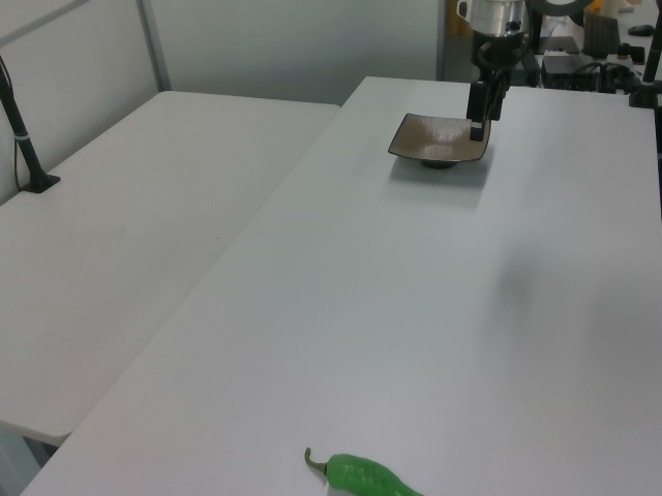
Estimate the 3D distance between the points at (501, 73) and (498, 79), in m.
0.017
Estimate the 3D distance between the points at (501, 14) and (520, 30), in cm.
4.3
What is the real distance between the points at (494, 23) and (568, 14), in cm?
12.7
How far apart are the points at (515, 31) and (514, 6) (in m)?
0.037
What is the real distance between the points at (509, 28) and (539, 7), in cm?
10.1
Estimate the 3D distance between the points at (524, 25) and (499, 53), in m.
0.053
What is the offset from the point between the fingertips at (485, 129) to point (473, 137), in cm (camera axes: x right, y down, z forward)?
-3.0, 2.1, -4.1
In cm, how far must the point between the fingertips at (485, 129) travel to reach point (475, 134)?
5.6
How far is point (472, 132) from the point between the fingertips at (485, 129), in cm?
5.9
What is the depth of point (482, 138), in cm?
103.3
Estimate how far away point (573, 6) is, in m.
0.813
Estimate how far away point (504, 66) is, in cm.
97.5
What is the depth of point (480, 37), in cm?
97.8
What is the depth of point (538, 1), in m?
0.824
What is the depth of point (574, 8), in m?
0.817
